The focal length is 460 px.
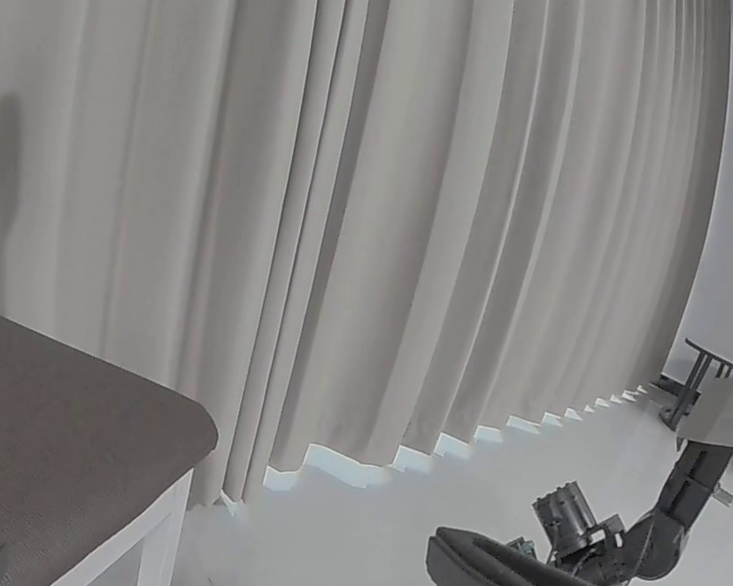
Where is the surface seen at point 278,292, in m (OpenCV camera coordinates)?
(-0.139, -0.001, 0.735)

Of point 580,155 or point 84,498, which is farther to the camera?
point 580,155

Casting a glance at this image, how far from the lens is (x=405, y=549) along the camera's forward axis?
891 millimetres

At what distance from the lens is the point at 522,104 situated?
1.07 metres

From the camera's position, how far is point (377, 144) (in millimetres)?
848

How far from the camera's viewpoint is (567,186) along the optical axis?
1.36 m

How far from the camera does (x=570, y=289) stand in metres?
1.60

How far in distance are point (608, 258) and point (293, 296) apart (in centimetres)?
138.0

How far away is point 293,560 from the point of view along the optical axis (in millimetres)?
755

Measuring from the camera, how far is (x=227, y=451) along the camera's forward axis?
30.72 inches

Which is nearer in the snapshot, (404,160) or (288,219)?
(288,219)

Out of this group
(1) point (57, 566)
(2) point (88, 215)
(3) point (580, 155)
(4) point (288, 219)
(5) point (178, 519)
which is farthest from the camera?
(3) point (580, 155)

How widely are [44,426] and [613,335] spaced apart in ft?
6.91

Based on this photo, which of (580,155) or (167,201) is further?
(580,155)

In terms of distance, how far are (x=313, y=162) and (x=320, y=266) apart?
235mm

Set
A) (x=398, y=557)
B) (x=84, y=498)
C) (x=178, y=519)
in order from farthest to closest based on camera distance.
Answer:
1. (x=398, y=557)
2. (x=178, y=519)
3. (x=84, y=498)

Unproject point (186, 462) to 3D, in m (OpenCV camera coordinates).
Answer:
(-0.117, 0.117, 0.284)

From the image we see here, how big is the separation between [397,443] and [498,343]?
414mm

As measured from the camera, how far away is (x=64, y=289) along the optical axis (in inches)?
20.76

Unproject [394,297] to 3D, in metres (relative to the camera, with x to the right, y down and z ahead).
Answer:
(0.061, 0.010, 1.028)

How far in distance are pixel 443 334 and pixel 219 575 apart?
74.9cm

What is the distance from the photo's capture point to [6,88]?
451 mm

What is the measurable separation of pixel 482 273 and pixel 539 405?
0.80 meters
